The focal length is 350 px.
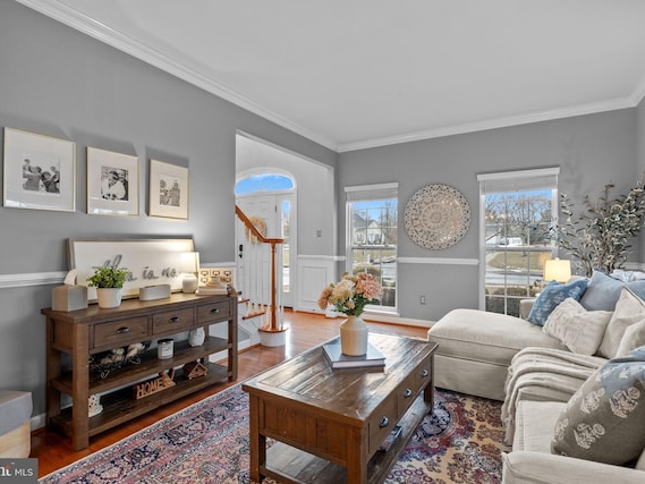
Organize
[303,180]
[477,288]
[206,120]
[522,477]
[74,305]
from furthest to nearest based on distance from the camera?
1. [303,180]
2. [477,288]
3. [206,120]
4. [74,305]
5. [522,477]

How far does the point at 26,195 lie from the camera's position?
2.19 m

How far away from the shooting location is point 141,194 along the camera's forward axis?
2845mm

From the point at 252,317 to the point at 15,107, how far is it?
275cm

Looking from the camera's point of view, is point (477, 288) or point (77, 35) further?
point (477, 288)

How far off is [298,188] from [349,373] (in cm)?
450

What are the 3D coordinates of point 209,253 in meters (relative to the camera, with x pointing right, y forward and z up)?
(-1.10, 3.42, -0.11)

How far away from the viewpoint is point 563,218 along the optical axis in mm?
4150

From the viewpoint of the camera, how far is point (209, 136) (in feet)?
11.2

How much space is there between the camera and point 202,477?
5.98 feet

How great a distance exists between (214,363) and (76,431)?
1.39m

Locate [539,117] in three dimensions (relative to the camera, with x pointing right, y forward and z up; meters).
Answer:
(2.59, 4.22, 1.49)

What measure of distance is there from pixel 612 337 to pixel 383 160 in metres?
3.75

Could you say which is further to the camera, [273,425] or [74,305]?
[74,305]

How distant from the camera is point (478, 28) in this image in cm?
257

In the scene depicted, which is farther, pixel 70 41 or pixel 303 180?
pixel 303 180

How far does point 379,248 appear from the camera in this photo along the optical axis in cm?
541

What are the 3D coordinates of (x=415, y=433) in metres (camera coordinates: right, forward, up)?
(0.59, 2.22, -1.21)

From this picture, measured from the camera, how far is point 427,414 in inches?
95.2

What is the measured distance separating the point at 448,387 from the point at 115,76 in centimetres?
355

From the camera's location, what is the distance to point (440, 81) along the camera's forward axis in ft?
11.1

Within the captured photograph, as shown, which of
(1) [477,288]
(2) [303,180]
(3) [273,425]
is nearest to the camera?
(3) [273,425]

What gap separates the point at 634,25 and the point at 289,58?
256 centimetres
